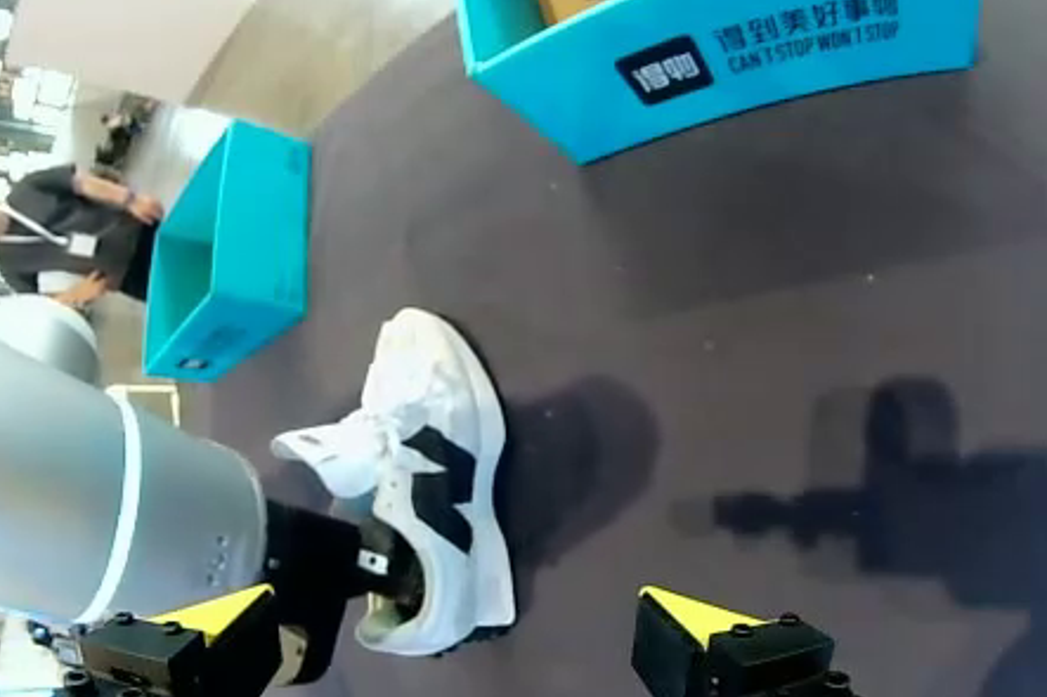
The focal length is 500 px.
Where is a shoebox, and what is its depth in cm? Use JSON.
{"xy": [228, 253], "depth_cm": 54.6}
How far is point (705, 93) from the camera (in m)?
0.260
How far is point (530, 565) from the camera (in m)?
0.386
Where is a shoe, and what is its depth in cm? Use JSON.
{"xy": [421, 443], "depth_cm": 37.2}
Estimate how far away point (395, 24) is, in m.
1.916
